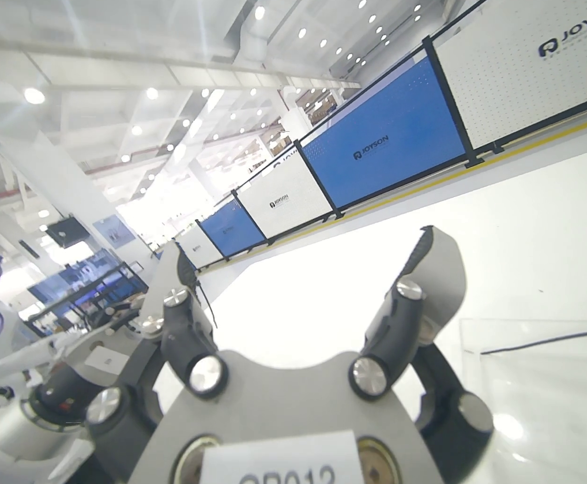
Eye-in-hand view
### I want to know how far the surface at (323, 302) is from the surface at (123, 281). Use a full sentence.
The real-world distance between the surface at (323, 302) and the surface at (123, 281) is approximately 4.22 m.

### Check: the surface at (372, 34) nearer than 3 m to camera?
no

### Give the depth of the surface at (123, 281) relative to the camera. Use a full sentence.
The camera's distance to the surface at (123, 281) comes out to 3.50 m.

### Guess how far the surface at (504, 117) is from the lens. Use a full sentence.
From the look of it, the surface at (504, 117) is 1.51 m from the camera.

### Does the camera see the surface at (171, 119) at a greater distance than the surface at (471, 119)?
yes

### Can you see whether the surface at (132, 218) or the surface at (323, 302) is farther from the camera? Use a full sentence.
Of the surface at (132, 218) and the surface at (323, 302), the more remote from the camera is the surface at (132, 218).

